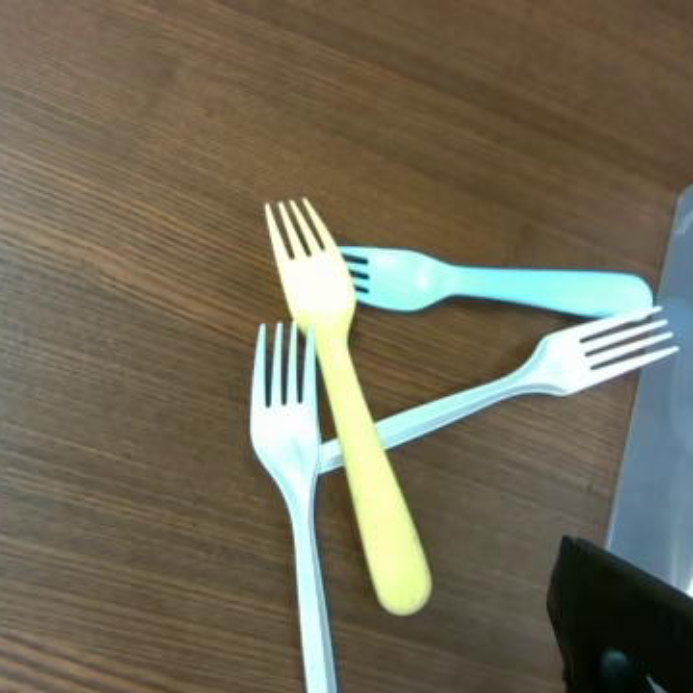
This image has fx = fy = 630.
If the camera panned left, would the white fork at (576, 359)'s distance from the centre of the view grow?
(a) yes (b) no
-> a
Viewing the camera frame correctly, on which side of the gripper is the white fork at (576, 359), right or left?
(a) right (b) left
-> a
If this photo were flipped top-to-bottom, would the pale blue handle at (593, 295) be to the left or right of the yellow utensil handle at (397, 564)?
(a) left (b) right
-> b
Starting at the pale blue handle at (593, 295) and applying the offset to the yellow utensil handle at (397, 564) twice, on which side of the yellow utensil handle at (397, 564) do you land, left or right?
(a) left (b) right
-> a
